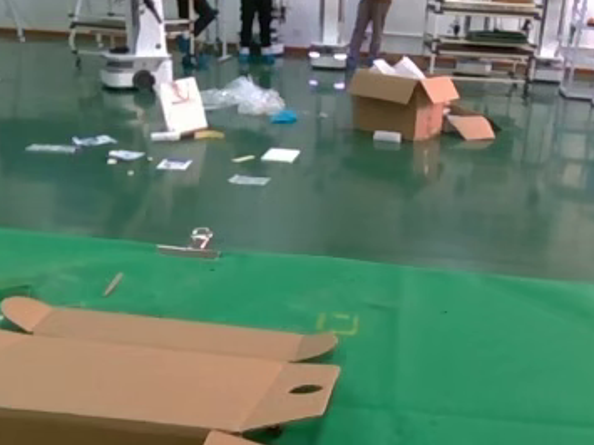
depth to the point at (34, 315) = 615 millimetres.
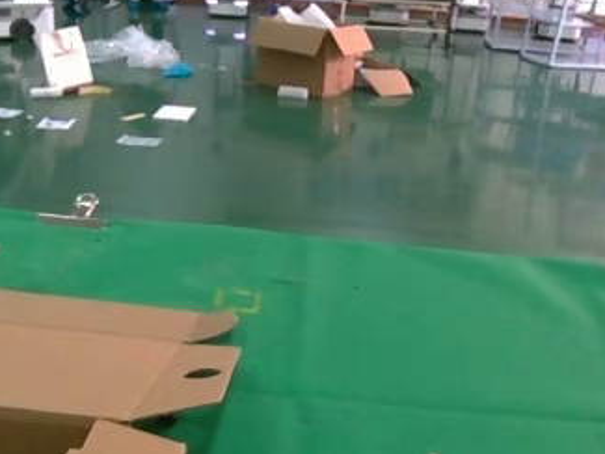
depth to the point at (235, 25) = 6143 millimetres.
